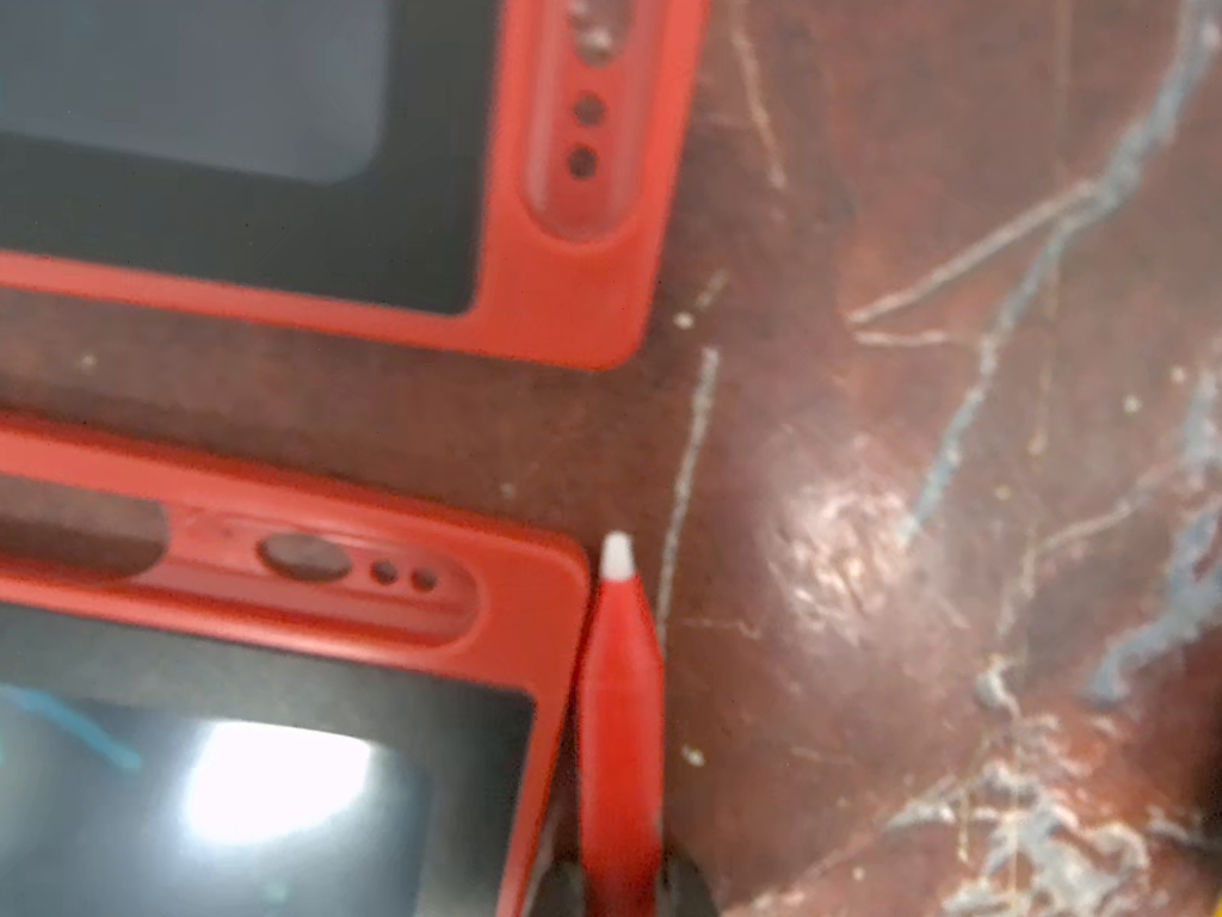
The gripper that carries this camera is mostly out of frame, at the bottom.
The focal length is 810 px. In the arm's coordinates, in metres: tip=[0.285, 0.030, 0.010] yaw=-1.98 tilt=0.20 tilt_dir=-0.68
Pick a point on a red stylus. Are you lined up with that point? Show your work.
Red stylus: at (616, 699)
Going straight down, the gripper lands at: (621, 900)
Error right in the image: about -0.001 m
Error up in the image: about 0.027 m
Image right, in the arm's axes = (cos(yaw), sin(yaw)) = (cos(-1.98), sin(-1.98)) = (-0.398, -0.917)
Image up, in the arm's axes = (-sin(yaw), cos(yaw)) = (0.917, -0.398)
Move = error right * image right + error up * image up = -0.001 * (-0.398, -0.917) + 0.027 * (0.917, -0.398) = (0.025, -0.010) m
Target = tip + move = (0.285, 0.030) + (0.025, -0.010) = (0.310, 0.020) m
Length of the move = sqrt(0.025^2 + (-0.010)^2) = 0.027 m
Lined up (within 0.02 m)? 0.027 >= 0.02, so no
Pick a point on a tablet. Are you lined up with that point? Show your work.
Tablet: at (234, 26)
Going straight down, the gripper lands at: (621, 900)
Error right in the image: about -0.032 m
Error up in the image: about 0.086 m
Image right, in the arm's axes = (cos(yaw), sin(yaw)) = (cos(-1.98), sin(-1.98)) = (-0.398, -0.917)
Image up, in the arm's axes = (-sin(yaw), cos(yaw)) = (0.917, -0.398)
Move = error right * image right + error up * image up = -0.032 * (-0.398, -0.917) + 0.086 * (0.917, -0.398) = (0.092, -0.005) m
Target = tip + move = (0.285, 0.030) + (0.092, -0.005) = (0.377, 0.025) m
Length of the move = sqrt(0.092^2 + (-0.005)^2) = 0.092 m
Lined up (within 0.02 m)? 0.092 >= 0.02, so no
